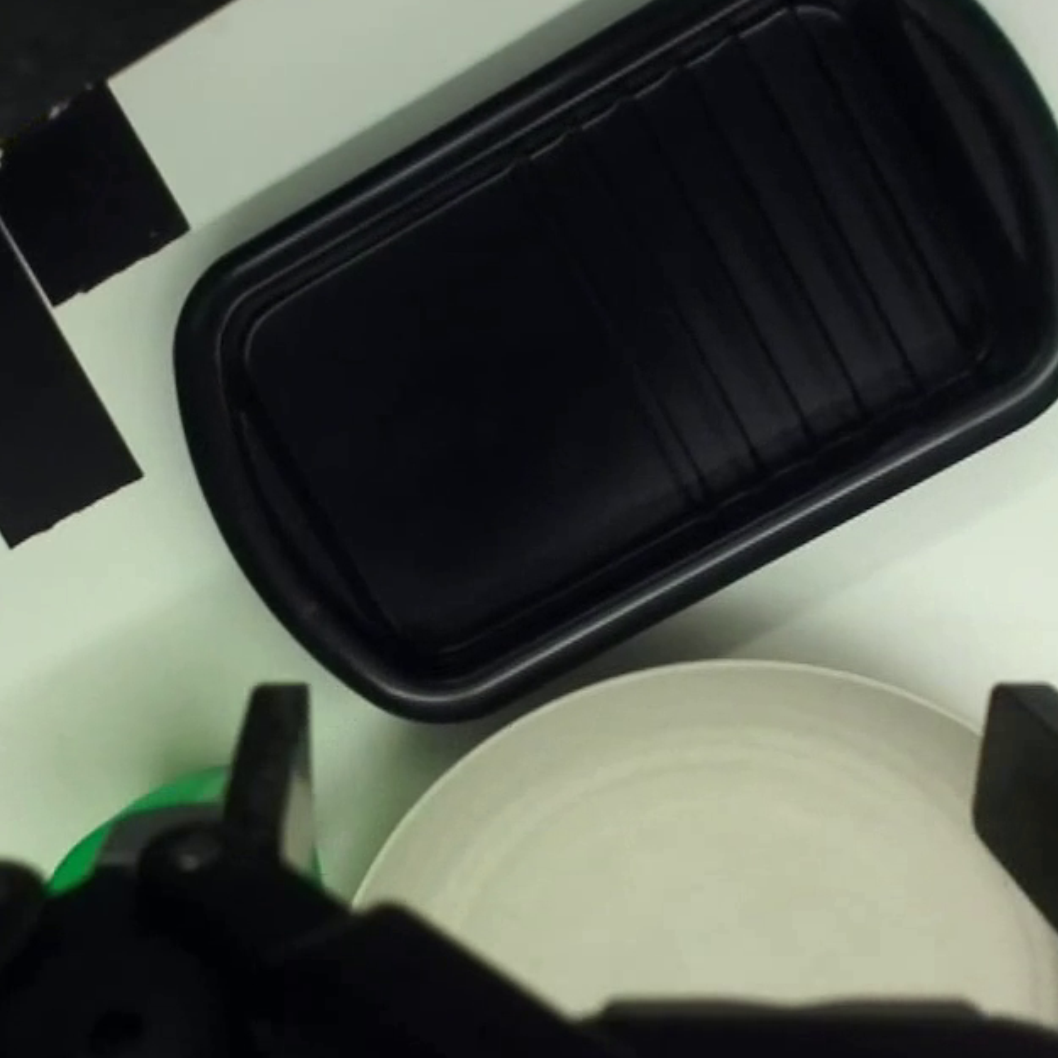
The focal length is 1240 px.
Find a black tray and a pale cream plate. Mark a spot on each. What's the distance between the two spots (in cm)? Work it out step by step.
Black tray: at (630, 312), depth ≈ 37.1 cm
Pale cream plate: at (715, 854), depth ≈ 39.6 cm
Offset in the image plane ≈ 17.1 cm
Depth offset = 39.6 - 37.1 = 2.5 cm
Distance = √(offset in the image plane² + depth offset²) = √(17.1² + 2.5²) = 17.3 cm
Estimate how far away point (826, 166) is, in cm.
36.2
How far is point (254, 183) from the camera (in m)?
0.38
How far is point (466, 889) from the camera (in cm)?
39.1
